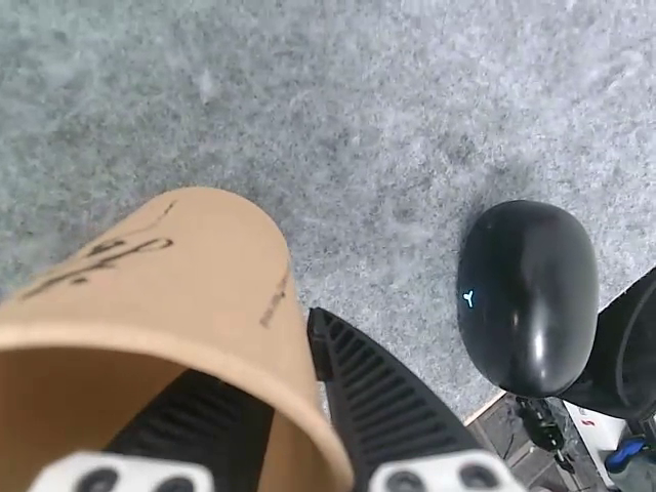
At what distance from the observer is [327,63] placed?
165 mm

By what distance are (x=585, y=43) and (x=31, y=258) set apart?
23.2cm

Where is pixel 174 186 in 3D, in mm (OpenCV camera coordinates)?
(-53, -20, 151)

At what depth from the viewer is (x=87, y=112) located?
0.140 m

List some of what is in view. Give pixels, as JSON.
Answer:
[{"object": "paper cup", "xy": [165, 298]}]

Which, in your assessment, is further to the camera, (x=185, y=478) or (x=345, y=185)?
(x=345, y=185)

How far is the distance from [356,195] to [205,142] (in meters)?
0.057

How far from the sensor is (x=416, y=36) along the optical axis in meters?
0.176

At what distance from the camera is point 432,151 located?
184mm

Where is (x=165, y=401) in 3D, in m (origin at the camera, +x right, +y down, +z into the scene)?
(-0.034, 0.030, 0.091)

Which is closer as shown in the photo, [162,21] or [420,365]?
[162,21]

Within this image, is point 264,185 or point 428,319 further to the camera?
point 428,319

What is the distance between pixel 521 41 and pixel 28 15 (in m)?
0.178

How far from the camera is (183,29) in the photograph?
14.7 cm

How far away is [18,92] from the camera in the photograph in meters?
0.133

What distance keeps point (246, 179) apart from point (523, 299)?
0.109 metres

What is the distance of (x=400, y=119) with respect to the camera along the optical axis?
0.583 feet

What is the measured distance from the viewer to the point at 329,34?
164 millimetres
